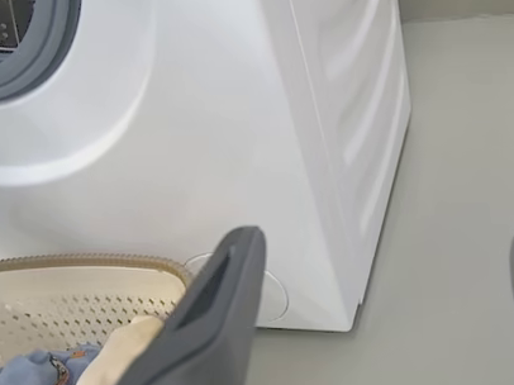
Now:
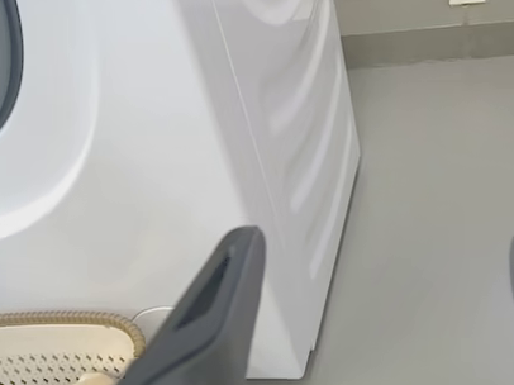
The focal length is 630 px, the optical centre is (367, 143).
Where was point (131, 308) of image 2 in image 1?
[182, 253]
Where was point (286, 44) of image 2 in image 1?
out of view
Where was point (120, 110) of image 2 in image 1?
[179, 51]
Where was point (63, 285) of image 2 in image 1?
[117, 228]
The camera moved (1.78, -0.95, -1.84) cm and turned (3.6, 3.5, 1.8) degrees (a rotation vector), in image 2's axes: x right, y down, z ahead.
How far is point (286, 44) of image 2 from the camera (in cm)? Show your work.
Match in image 1: out of view, so can't triangulate
Estimated depth ≈ 61.9 cm
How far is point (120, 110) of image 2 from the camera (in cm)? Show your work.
Match in image 1: (179, 51)
Lens distortion: small
Corrected for the turn = (179, 51) rotated by (-3.6, -3.5, -1.8) degrees = (135, 96)
Parallax in x = 135 - 120 = 15 px
Pixels from centre = 135 - 367 = -232 px
Depth = (focal length × move right - pixels from centre × move ahead) / parallax = (630 × 1.78 - (-232) × (-1.84)) / 15 = (1121.4 - 426.88) / 15 = 694.52 / 15 = 46.3 cm
